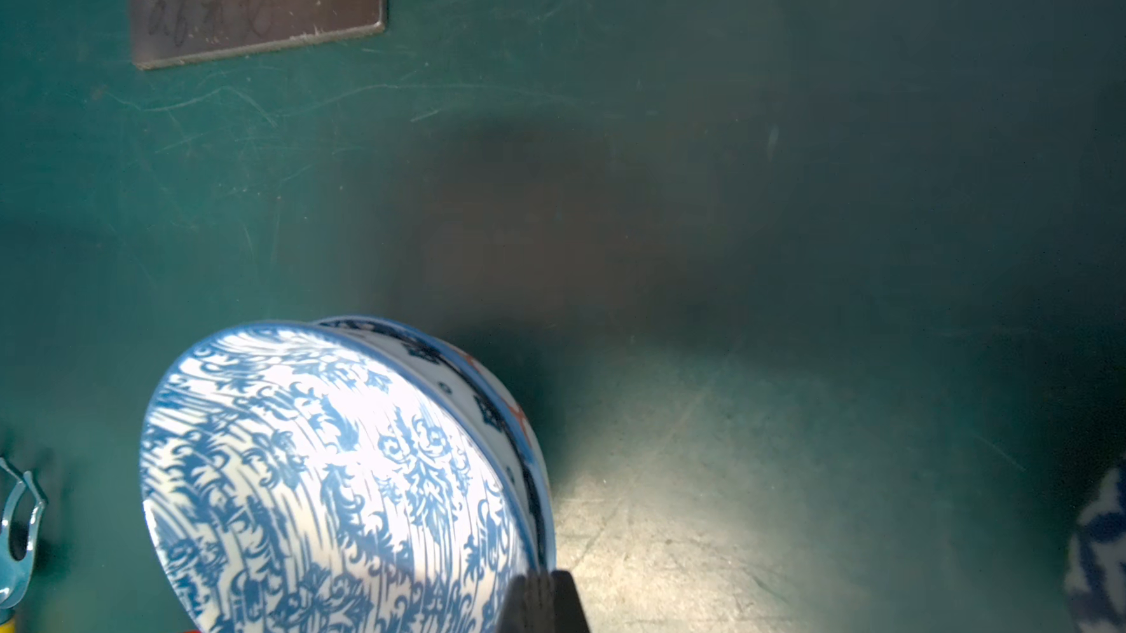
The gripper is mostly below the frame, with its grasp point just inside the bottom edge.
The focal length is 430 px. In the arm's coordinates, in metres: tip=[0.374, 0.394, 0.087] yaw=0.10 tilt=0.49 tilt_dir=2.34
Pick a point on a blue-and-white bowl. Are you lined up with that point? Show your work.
Blue-and-white bowl: pixel (336, 521)
Where the gripper would land: (597, 492)
Offset right in the picture ≈ -0.085 m
Offset up in the picture ≈ -0.005 m
Picture right, in the arm's axes = (cos(yaw), sin(yaw)) = (cos(0.10), sin(0.10)) = (0.995, 0.100)
Picture up, in the arm's axes = (-sin(yaw), cos(yaw)) = (-0.100, 0.995)
Move = offset right × picture right + offset up × picture up = -0.085 × (0.995, 0.100) + (-0.005) × (-0.100, 0.995) = (-0.084, -0.013) m
New position = tip + move = (0.374, 0.394) + (-0.084, -0.013) = (0.290, 0.381) m
Length of the move = √((-0.084)² + (-0.013)²) = 0.085 m
Lined up (within 0.02 m)? 0.085 ≥ 0.02, so no
